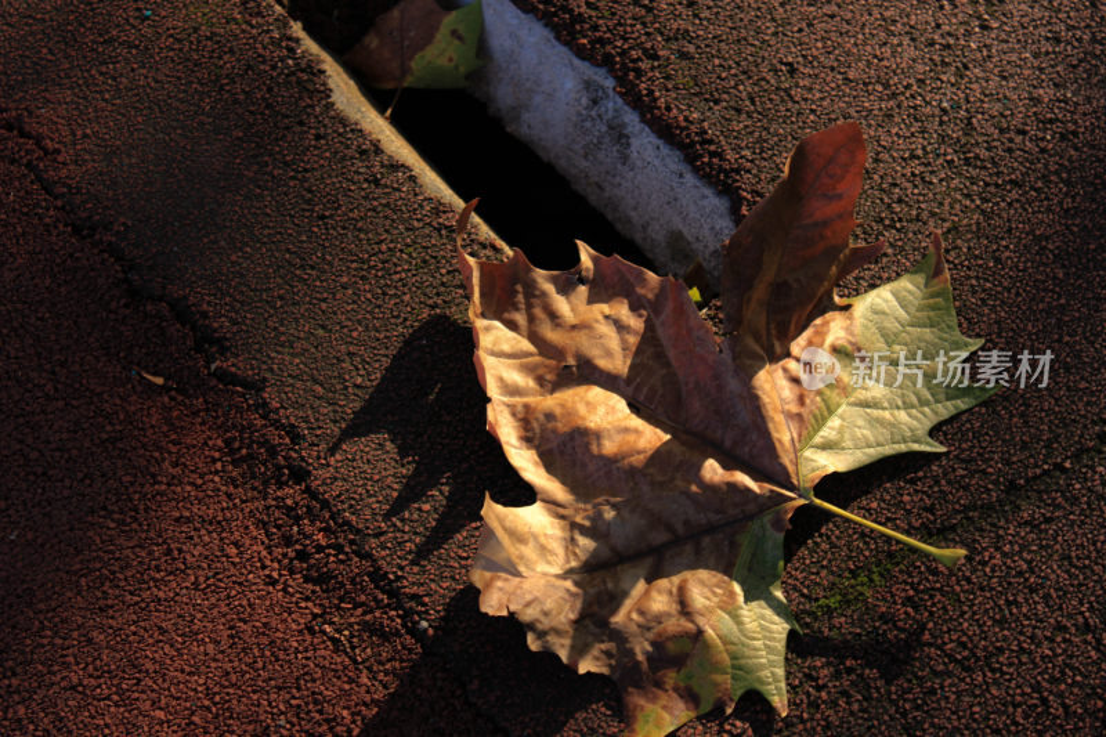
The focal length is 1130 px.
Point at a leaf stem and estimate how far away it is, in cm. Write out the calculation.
Location: (917, 545)
Opposite edges: (806, 498), (958, 560)
Apparent span = sqrt((958 - 806)^2 + (560 - 498)^2) = 164 px
True span: about 5.0 cm
Depth = focal length * true span / apparent span = 1130 * 5.0 / 164 = 34.5 cm
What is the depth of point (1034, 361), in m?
0.396
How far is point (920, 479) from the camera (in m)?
0.384
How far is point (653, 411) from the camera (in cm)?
35.0
